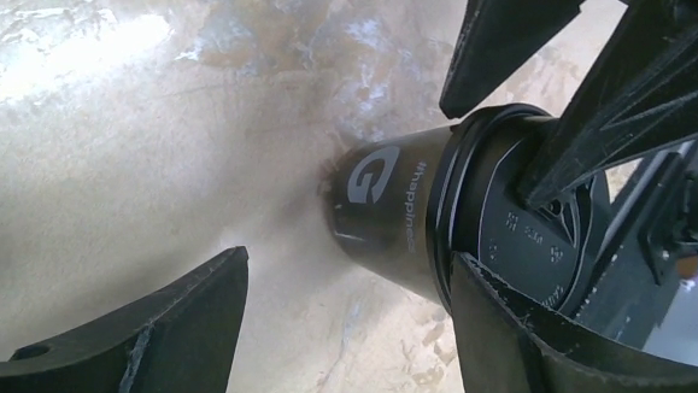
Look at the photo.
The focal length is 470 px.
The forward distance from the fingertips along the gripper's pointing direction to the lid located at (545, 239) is 1.7cm.
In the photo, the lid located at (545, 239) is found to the right of the gripper.
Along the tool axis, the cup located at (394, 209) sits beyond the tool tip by 3.0cm.
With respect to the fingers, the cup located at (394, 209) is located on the right.
